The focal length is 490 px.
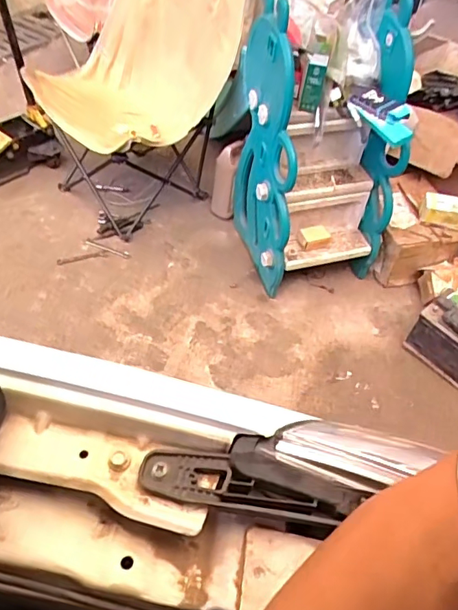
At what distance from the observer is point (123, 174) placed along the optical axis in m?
2.17

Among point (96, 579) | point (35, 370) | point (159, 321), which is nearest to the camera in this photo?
point (96, 579)

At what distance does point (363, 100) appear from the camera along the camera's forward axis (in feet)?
4.84

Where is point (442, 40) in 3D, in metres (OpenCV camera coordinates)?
(0.711, -0.882, 1.645)

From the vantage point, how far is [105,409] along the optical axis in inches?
12.90

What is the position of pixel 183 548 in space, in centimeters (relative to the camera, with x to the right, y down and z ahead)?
(-3.0, 15.9, 31.5)

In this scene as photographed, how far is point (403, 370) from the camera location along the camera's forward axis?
1625 millimetres

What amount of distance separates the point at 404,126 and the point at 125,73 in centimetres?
122.4

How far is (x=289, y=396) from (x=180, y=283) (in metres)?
0.63

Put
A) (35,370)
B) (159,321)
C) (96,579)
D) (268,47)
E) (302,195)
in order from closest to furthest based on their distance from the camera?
(96,579)
(35,370)
(268,47)
(302,195)
(159,321)

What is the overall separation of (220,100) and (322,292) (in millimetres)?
778

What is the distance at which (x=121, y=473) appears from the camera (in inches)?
12.57

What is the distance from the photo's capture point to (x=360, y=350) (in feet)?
5.57

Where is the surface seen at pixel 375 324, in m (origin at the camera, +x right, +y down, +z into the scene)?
(0.530, 0.071, 1.759)

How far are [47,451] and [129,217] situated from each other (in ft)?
5.85

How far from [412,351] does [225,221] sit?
0.92 metres

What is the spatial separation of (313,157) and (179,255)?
653mm

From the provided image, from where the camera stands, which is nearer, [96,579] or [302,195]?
[96,579]

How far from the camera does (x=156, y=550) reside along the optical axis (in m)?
0.31

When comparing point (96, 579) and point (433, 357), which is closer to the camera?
point (96, 579)

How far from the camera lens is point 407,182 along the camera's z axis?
1799 mm

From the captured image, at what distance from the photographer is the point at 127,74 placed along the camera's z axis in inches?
81.82

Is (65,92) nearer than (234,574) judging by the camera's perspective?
No
